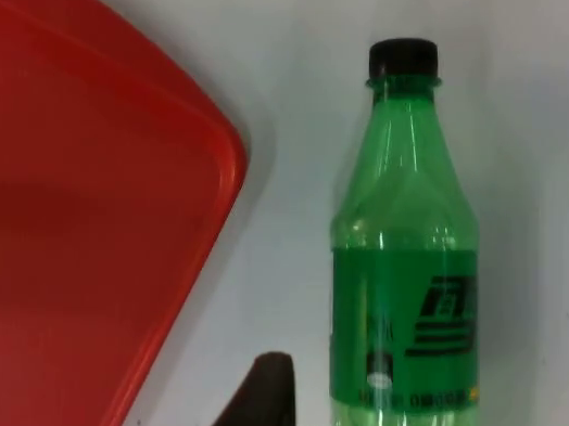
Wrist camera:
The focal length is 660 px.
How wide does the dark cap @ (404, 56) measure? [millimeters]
15mm
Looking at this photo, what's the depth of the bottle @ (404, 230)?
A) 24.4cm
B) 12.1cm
A
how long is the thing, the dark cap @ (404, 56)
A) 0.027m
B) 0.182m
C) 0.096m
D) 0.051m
A
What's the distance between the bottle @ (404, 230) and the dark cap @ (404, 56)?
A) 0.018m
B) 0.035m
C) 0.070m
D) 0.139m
C
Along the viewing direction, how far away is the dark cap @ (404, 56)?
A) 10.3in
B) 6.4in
A
